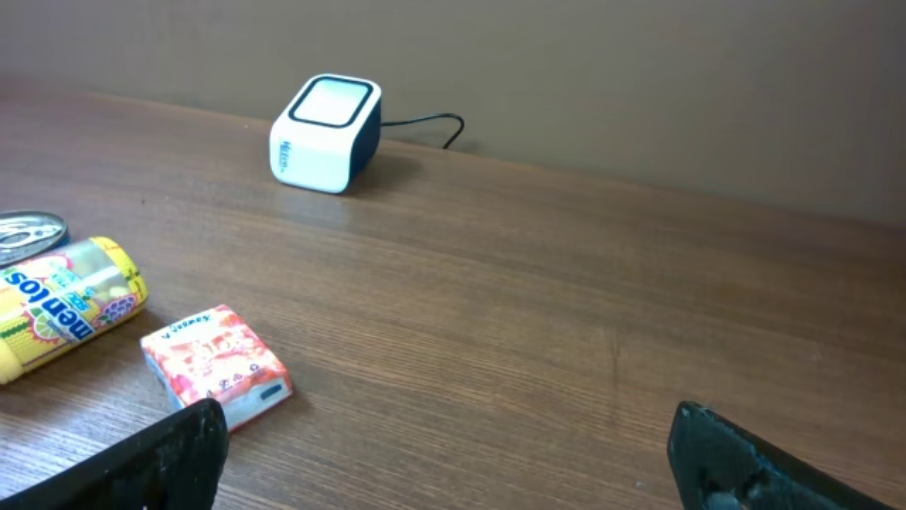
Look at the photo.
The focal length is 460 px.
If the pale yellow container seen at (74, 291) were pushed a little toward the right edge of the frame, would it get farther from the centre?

no

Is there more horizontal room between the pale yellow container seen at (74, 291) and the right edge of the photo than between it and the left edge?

yes

